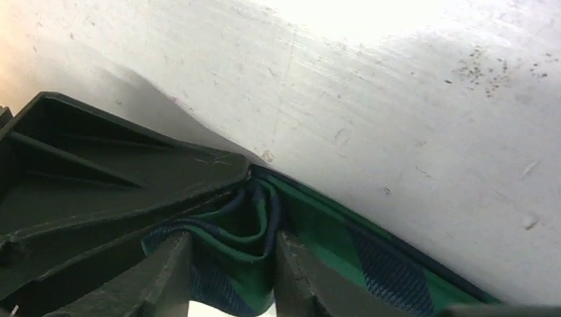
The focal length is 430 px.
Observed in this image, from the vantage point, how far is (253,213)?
0.152 metres

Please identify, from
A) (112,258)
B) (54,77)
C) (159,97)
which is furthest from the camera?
(54,77)

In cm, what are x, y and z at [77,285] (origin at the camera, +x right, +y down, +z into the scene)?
(-6.6, 4.1, 13.3)

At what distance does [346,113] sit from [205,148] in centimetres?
5.5

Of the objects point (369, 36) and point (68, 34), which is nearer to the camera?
point (369, 36)

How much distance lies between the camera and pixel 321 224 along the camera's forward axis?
150mm

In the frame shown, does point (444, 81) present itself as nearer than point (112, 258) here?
Yes

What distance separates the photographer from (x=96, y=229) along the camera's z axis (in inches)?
4.94

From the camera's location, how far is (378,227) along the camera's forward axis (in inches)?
5.61

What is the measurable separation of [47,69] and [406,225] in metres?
0.187

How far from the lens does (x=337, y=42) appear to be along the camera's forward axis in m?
0.117

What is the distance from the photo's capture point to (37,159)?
138 mm

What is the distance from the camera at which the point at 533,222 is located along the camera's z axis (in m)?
0.114

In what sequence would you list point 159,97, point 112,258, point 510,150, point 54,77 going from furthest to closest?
1. point 54,77
2. point 159,97
3. point 112,258
4. point 510,150

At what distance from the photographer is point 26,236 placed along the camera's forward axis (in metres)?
0.111

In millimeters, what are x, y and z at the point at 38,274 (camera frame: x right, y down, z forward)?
(-71, 34, 118)

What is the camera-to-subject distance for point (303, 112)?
0.446 ft

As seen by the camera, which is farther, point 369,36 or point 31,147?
point 31,147

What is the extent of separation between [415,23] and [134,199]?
9.6 centimetres

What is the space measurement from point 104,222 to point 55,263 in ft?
0.062

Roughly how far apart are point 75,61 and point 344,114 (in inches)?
5.30

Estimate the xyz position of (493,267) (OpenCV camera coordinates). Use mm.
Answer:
(61, 31, 127)

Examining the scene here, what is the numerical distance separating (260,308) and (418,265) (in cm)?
5.6
